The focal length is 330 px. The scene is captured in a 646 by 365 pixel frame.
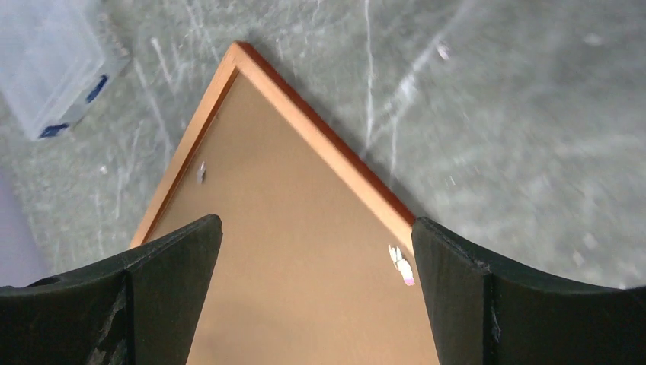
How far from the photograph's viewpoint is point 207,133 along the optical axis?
0.326 metres

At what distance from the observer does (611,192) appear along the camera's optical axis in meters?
0.190

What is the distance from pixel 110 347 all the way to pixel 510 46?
22.8 centimetres

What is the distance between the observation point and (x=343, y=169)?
254 mm

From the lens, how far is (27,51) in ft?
1.184

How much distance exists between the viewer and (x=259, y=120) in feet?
0.955

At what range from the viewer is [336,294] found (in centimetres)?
30.9

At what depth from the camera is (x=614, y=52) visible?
6.76 inches

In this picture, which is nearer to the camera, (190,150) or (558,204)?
(558,204)

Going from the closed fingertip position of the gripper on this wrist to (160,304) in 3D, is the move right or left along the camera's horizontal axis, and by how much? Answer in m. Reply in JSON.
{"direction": "left", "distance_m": 0.044}

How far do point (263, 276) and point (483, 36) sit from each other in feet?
0.955

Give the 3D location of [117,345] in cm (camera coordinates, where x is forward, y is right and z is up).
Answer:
(7.7, -5.0, -3.9)

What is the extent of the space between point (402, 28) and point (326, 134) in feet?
0.299

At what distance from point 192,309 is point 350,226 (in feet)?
0.578

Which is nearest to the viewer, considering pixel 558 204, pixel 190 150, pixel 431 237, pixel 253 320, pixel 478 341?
pixel 478 341

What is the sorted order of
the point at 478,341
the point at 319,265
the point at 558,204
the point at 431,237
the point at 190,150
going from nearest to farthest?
the point at 478,341, the point at 431,237, the point at 558,204, the point at 319,265, the point at 190,150

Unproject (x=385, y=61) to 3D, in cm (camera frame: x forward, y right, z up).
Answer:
(22.8, 3.9, 8.3)

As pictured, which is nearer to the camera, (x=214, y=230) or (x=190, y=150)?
(x=214, y=230)

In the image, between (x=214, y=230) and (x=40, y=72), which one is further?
(x=40, y=72)

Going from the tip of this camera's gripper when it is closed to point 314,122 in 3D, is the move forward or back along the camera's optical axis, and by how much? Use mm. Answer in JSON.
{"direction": "forward", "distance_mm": 108}

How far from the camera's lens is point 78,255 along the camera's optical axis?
54.6 cm

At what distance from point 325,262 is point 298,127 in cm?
12.7

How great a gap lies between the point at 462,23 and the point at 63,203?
60.9 cm

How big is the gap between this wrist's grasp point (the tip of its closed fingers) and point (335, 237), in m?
0.146

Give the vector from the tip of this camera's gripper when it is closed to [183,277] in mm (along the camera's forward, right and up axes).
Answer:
(-38, -43, -14)

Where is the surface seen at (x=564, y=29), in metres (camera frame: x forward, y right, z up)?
(0.178, 0.129, 0.083)

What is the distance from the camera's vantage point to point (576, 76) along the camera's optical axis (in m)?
0.182
